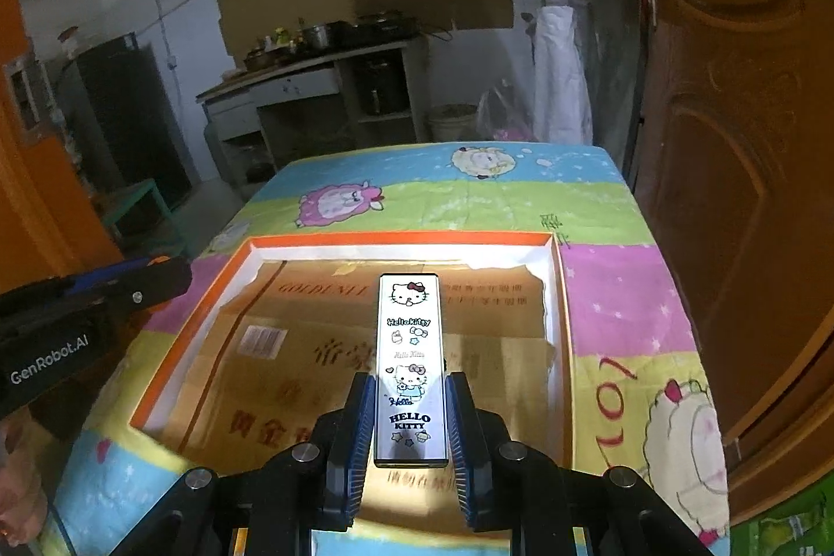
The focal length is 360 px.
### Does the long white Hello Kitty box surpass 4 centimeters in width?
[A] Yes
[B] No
[B]

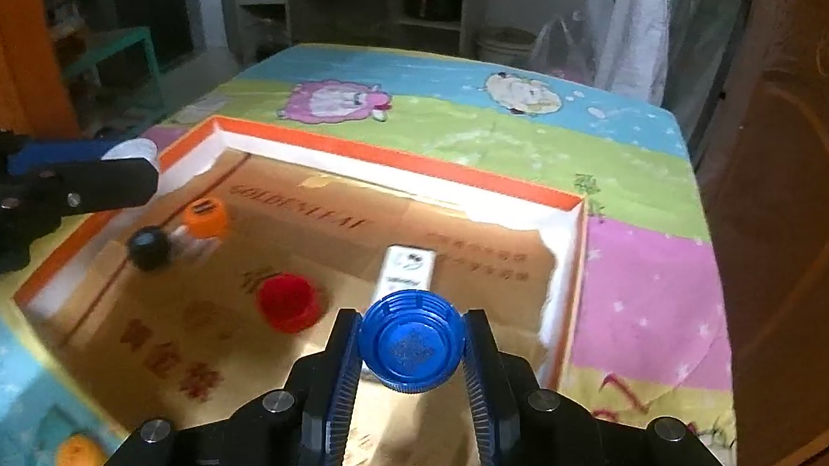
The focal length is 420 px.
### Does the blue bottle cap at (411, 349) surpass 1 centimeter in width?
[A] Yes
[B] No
[A]

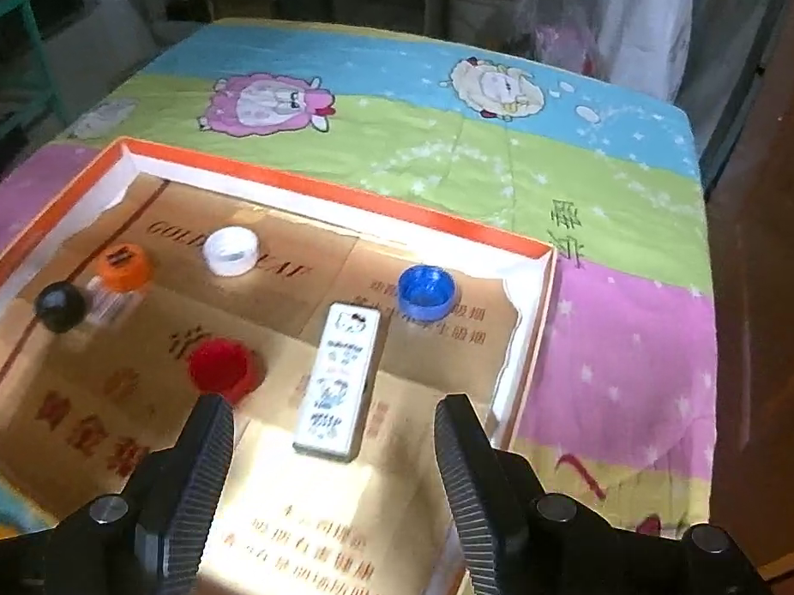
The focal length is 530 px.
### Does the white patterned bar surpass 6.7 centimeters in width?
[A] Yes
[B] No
[B]

